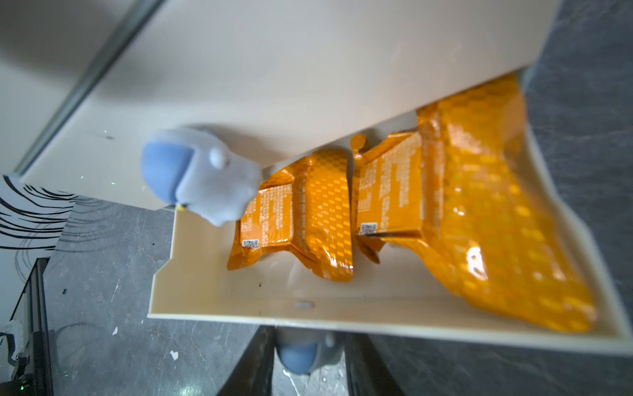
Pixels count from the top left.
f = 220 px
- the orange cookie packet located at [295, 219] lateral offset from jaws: left by 8 mm
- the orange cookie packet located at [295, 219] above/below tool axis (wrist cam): up by 30 mm
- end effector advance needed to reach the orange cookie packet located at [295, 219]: 30 mm
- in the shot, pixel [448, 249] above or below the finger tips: above
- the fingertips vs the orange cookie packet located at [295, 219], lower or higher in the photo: lower
